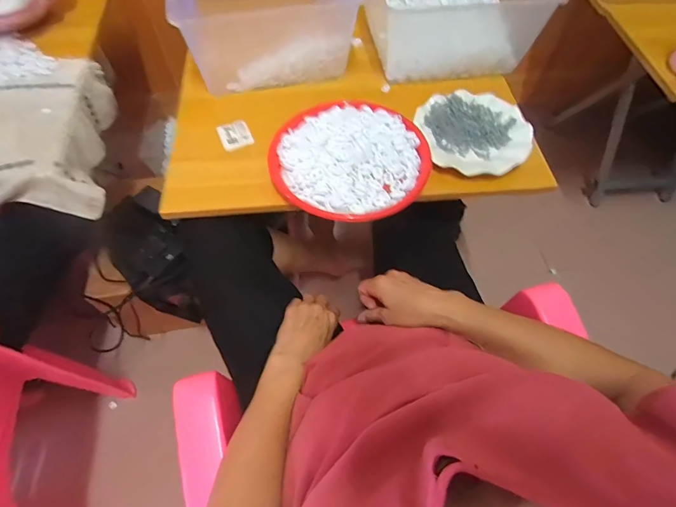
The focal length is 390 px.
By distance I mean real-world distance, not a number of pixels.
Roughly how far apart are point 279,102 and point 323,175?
0.201m

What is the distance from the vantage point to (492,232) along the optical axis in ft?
3.431

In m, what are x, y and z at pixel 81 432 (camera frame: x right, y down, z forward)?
(-0.656, 0.456, 0.997)

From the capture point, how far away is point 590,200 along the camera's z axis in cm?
106.8

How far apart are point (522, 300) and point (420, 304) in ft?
0.435

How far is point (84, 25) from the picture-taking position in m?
0.830

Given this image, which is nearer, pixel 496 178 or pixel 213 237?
pixel 496 178

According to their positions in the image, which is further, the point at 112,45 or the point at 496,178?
the point at 112,45

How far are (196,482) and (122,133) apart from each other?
106.6cm

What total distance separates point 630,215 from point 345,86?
87.1cm

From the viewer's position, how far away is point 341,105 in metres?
0.622

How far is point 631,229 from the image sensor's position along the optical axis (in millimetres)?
1046

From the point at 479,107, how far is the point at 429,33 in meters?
0.147

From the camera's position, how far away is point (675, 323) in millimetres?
1079

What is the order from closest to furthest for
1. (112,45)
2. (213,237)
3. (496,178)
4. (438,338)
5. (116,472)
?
(438,338) < (496,178) < (213,237) < (116,472) < (112,45)

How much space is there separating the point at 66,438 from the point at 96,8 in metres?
0.998

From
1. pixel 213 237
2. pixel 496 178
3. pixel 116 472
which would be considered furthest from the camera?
pixel 116 472

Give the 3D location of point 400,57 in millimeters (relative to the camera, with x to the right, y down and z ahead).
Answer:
(108, -339, 677)

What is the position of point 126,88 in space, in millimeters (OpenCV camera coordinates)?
(-597, -465, 1103)

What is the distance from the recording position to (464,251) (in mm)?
1088

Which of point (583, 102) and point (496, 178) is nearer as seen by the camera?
point (496, 178)

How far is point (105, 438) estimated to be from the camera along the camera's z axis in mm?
847

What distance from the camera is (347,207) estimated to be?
0.538m
